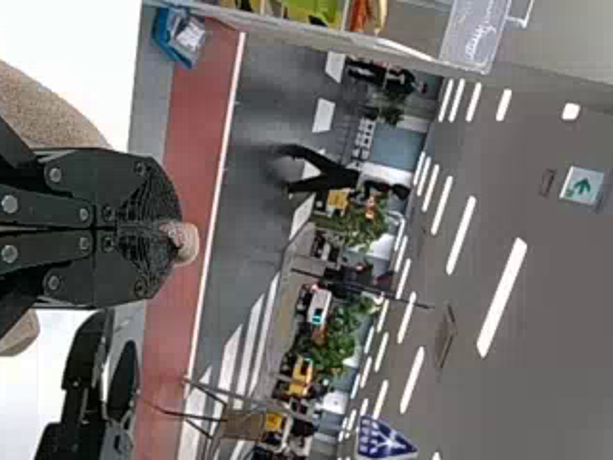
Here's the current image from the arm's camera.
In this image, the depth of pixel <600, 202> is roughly 2.80m.
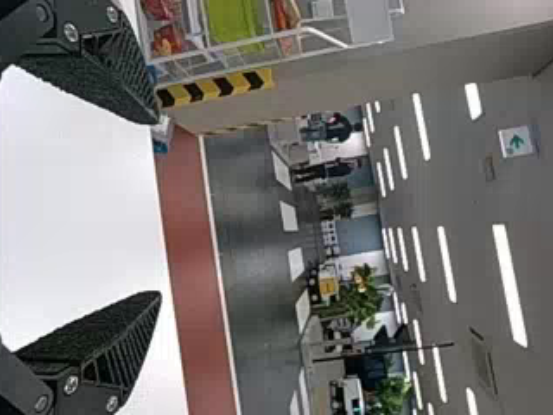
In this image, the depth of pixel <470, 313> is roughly 5.31m.
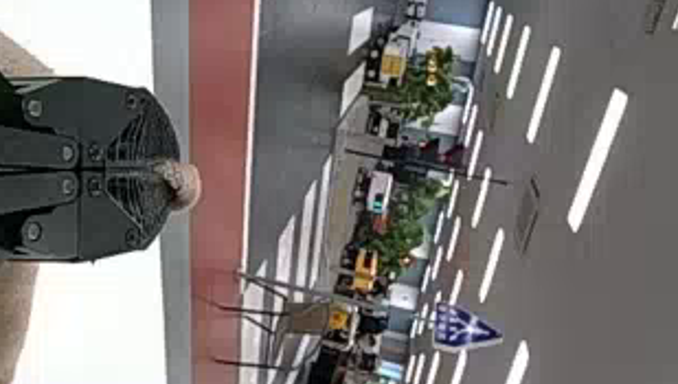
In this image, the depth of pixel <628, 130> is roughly 3.59m.
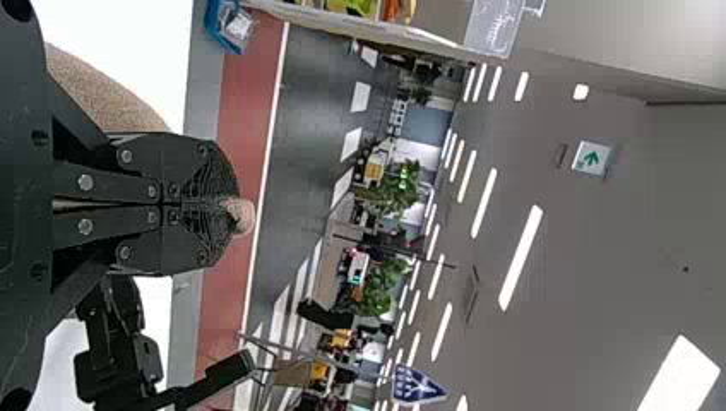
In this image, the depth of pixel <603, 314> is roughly 2.51m.
